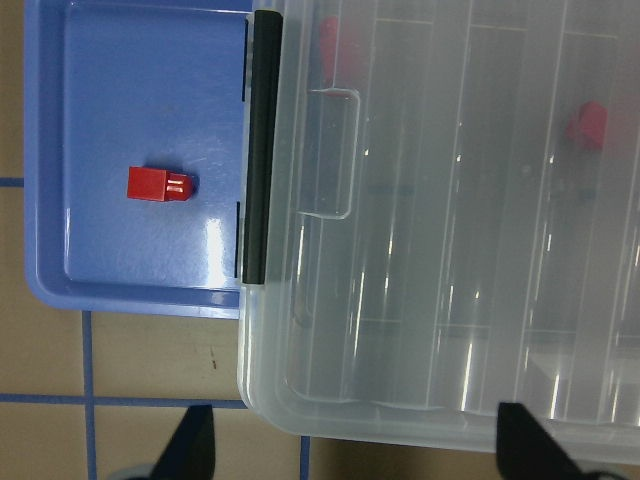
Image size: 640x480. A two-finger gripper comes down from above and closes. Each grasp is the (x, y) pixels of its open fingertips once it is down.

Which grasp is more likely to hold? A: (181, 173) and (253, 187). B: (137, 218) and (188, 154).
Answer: B

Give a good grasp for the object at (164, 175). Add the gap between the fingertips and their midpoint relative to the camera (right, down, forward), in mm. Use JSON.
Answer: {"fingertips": [[163, 210], [165, 158]], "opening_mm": 52, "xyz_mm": [-163, -56, 472]}

